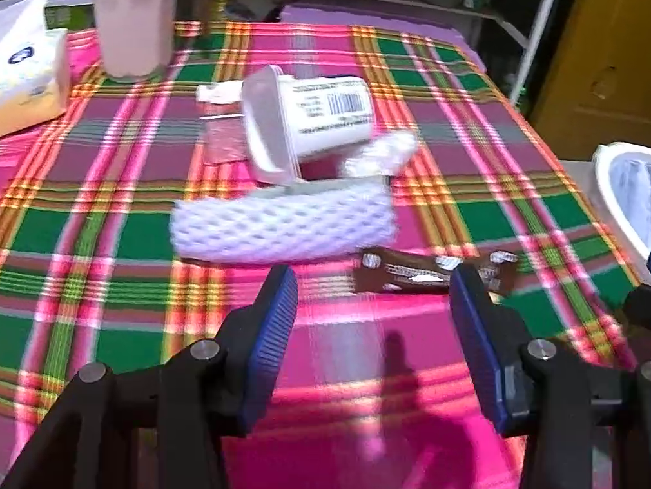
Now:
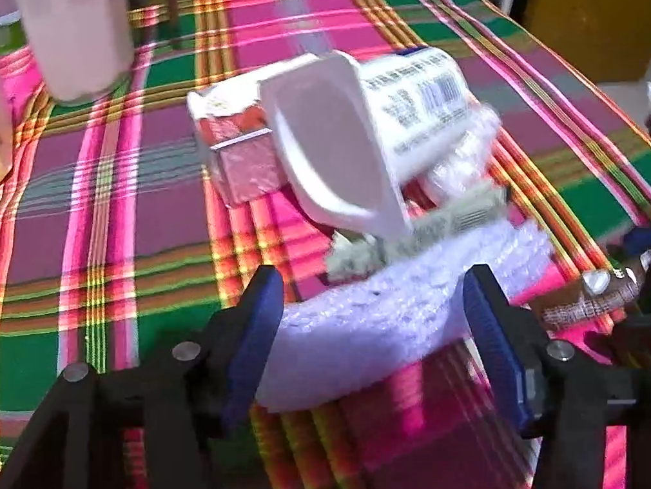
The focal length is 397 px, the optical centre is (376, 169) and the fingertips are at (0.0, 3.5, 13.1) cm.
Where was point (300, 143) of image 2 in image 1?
[256, 125]
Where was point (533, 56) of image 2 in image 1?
[487, 107]
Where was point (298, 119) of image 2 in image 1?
[257, 108]
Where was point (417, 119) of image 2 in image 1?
[322, 116]
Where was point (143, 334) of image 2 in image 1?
[127, 223]
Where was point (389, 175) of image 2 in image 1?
[291, 146]
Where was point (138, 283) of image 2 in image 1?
[134, 195]
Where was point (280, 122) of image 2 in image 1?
[247, 109]
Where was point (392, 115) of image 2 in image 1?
[304, 110]
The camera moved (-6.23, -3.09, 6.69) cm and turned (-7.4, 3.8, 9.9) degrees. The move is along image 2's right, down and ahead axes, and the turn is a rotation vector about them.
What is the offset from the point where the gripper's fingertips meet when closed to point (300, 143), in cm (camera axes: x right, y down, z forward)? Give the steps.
In image 1: (256, 125)
Lens distortion: small
With the camera's turn undone = (256, 125) rotated by (7.4, -3.8, -9.9) degrees = (213, 95)
Disparity in x = 213 - 300 = -87 px
Pixels from centre = 213 - 376 = -163 px
Depth = (focal length * move right - pixels from centre * move ahead) / disparity = (397 * (-6.23) - (-163) * 6.69) / (-87) = (-2473.31 - (-1090.47)) / (-87) = -1382.84 / (-87) = 15.9 cm
Right of the camera = (x - centre x) * depth / focal length = (300 - 376) * 15.9 / 397 = -3.0 cm
Down from the camera = (y - centre y) * depth / focal length = (143 - 169) * 15.9 / 397 = -1.0 cm
Offset = (right, down, depth) - fingertips = (-3.0, -1.0, 15.9) - (0.0, 3.5, 13.1) = (-3.0, -4.5, 2.8) cm
Between the fingers? no
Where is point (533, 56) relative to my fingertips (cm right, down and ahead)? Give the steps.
In image 1: (487, 107)
Lens distortion: too large to triangulate
Estimated depth: about 30.5 cm
Right of the camera: about 13.1 cm
Down from the camera: about -9.5 cm
Offset = (right, down, depth) - fingertips = (13.1, -9.5, 30.5) - (0.0, 3.5, 13.1) = (13.1, -13.0, 17.4) cm
Between the fingers? no
